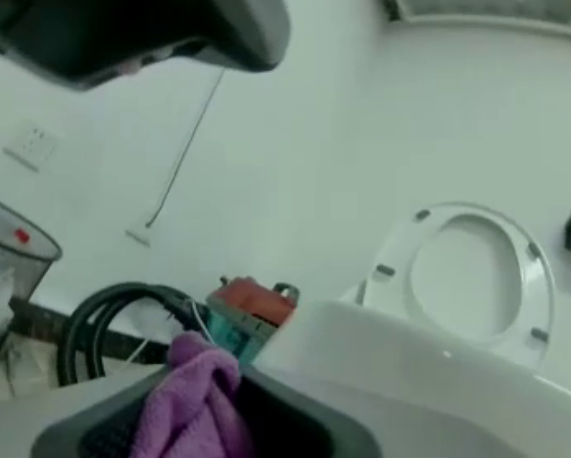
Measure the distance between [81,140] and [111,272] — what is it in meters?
0.339

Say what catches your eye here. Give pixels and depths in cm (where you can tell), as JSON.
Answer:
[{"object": "toilet", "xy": [446, 366]}, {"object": "cloth", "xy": [190, 443], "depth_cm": 6.5}]

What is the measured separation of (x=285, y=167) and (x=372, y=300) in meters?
0.660

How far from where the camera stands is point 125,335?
56.7cm

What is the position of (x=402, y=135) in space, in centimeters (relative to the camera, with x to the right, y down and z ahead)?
(55.7, -42.7, 115.9)

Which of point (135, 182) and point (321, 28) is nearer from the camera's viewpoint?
point (135, 182)

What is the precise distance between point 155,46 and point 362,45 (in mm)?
1756

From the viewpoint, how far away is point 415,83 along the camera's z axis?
4.253 feet

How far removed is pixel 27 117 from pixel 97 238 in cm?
32.2

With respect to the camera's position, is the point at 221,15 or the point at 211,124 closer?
the point at 221,15

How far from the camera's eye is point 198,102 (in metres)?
0.626

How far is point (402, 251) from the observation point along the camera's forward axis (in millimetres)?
540

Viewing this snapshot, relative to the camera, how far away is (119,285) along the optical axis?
50.2cm

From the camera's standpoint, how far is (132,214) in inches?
21.44

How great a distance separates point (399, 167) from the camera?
1.086 metres

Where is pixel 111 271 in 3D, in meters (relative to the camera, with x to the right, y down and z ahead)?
(-0.439, 0.107, 0.524)

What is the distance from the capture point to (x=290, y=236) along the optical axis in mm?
1108

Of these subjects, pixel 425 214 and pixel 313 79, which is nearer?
pixel 425 214
